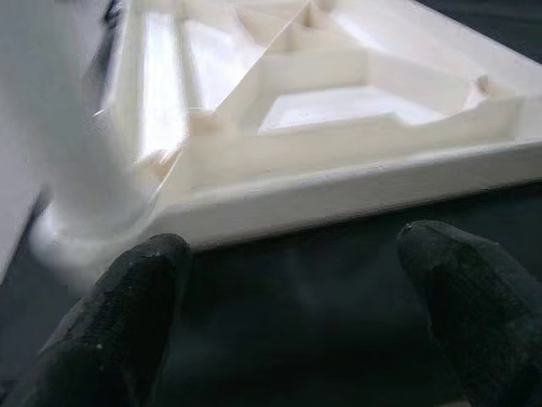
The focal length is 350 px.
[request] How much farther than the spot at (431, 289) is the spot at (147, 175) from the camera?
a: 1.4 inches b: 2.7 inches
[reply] b
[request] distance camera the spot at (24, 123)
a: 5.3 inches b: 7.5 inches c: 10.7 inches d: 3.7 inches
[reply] d
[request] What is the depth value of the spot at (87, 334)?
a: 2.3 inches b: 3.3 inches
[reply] a
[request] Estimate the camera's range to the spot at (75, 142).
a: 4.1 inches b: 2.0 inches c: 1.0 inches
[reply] a
